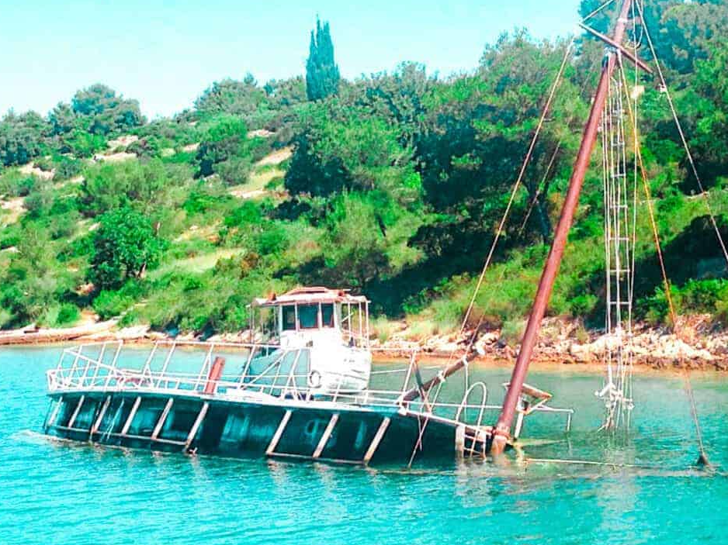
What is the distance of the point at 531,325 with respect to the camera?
3073 centimetres

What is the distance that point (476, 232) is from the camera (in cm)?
7181

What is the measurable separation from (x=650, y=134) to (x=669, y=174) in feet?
25.9

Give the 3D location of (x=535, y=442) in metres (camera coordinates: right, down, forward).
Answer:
(5.64, 5.61, 34.37)

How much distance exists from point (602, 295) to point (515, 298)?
215 inches

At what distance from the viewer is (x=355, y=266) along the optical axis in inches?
2869

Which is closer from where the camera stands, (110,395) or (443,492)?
(443,492)

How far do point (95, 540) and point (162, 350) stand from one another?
161 feet

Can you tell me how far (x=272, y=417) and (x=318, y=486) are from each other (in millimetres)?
5098

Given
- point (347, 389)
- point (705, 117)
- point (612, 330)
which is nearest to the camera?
point (347, 389)

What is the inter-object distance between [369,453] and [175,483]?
19.2 ft

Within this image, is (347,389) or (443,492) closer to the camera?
(443,492)

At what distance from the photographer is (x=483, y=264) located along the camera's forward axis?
67.4 meters

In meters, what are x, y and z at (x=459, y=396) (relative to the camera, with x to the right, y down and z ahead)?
(4.19, 5.43, 45.58)

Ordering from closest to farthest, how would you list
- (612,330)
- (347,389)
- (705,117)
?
(347,389) → (612,330) → (705,117)

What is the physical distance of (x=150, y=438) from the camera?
36776mm

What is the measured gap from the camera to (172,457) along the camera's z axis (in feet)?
114

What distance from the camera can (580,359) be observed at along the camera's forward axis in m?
54.4

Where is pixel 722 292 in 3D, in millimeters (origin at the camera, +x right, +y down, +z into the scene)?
(17619, 990, 51111)

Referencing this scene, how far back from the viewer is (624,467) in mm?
30277

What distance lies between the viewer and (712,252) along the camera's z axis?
55411 mm

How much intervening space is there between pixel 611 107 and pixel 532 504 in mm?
11514
